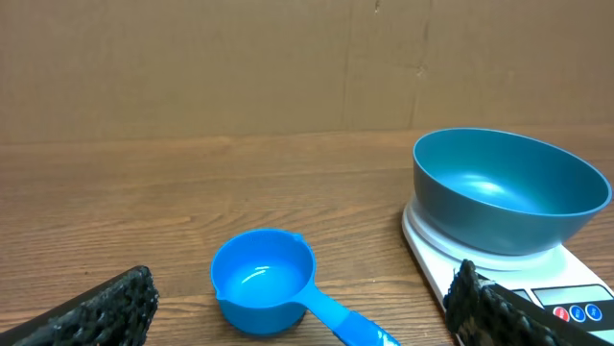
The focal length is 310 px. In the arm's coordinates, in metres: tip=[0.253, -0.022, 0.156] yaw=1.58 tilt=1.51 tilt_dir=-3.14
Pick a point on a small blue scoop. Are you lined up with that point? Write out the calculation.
Small blue scoop: at (264, 282)
Where the gripper would land if lowered vertically: below the image
Error right in the image ~ -0.035 m
Error up in the image ~ 0.134 m
Image right, in the arm's axes = (cos(yaw), sin(yaw)) = (cos(1.58), sin(1.58)) = (-0.009, 1.000)
Image up, in the arm's axes = (-sin(yaw), cos(yaw)) = (-1.000, -0.009)
Move = error right * image right + error up * image up = -0.035 * (-0.009, 1.000) + 0.134 * (-1.000, -0.009) = (-0.134, -0.036) m
Goal = tip + move = (0.253, -0.022) + (-0.134, -0.036) = (0.119, -0.058) m
Distance to move = sqrt((-0.134)**2 + (-0.036)**2) = 0.139 m
Lined up (within 0.02 m)? 0.139 >= 0.02, so no
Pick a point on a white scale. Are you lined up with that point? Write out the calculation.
White scale: at (576, 287)
Where the gripper would land if lowered vertically: below the image
Error right in the image ~ 0.245 m
Error up in the image ~ 0.125 m
Image right, in the arm's axes = (cos(yaw), sin(yaw)) = (cos(1.58), sin(1.58)) = (-0.009, 1.000)
Image up, in the arm's axes = (-sin(yaw), cos(yaw)) = (-1.000, -0.009)
Move = error right * image right + error up * image up = 0.245 * (-0.009, 1.000) + 0.125 * (-1.000, -0.009) = (-0.127, 0.244) m
Goal = tip + move = (0.253, -0.022) + (-0.127, 0.244) = (0.126, 0.222) m
Distance to move = sqrt((-0.127)**2 + 0.244**2) = 0.275 m
Lined up (within 0.02 m)? 0.275 >= 0.02, so no
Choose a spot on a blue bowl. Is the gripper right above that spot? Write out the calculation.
Blue bowl: at (507, 188)
Where the gripper would land if lowered vertically: below the image
Error right in the image ~ 0.240 m
Error up in the image ~ 0.244 m
Image right, in the arm's axes = (cos(yaw), sin(yaw)) = (cos(1.58), sin(1.58)) = (-0.009, 1.000)
Image up, in the arm's axes = (-sin(yaw), cos(yaw)) = (-1.000, -0.009)
Move = error right * image right + error up * image up = 0.240 * (-0.009, 1.000) + 0.244 * (-1.000, -0.009) = (-0.246, 0.238) m
Goal = tip + move = (0.253, -0.022) + (-0.246, 0.238) = (0.007, 0.216) m
Distance to move = sqrt((-0.246)**2 + 0.238**2) = 0.342 m
Lined up (within 0.02 m)? 0.342 >= 0.02, so no
